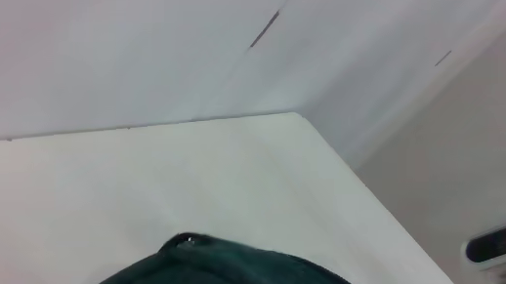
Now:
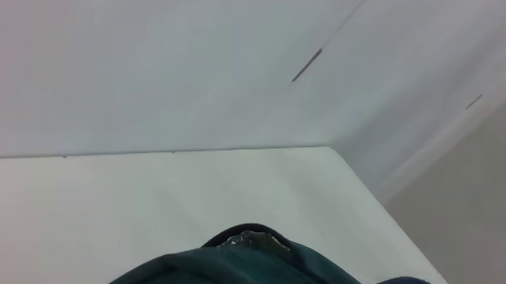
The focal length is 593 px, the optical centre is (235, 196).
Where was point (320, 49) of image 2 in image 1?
[277, 12]
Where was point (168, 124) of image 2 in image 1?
[120, 99]
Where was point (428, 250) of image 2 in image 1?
[402, 209]
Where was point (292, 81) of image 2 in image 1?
[250, 48]
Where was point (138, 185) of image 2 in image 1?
[92, 165]
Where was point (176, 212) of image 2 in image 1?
[134, 190]
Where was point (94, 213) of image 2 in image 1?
[44, 196]
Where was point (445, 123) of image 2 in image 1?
[414, 82]
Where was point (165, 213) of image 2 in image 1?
[122, 192]
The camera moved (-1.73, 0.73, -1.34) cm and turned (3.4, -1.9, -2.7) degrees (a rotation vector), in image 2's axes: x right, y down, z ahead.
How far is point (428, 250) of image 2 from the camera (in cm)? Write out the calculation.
In image 1: (402, 209)
Lens distortion: small
Corrected for the turn = (402, 209) rotated by (-3.4, 1.9, 2.7) degrees = (422, 253)
Disparity in x = 422 - 428 = -6 px, too small to triangulate
Estimated depth ≈ 148.2 cm
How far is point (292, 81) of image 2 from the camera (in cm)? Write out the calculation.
In image 1: (250, 48)
Lens distortion: small
Corrected for the turn = (250, 48) rotated by (-3.4, 1.9, 2.7) degrees = (275, 86)
Disparity in x = 275 - 292 = -17 px
Pixels from centre = 275 - 235 = 40 px
Depth = (focal length × move right - pixels from centre × move ahead) / disparity = (593 × (-1.73) - 40 × (-1.34)) / (-17) = (-1025.89 - (-53.6)) / (-17) = -972.29 / (-17) = 57.2 cm
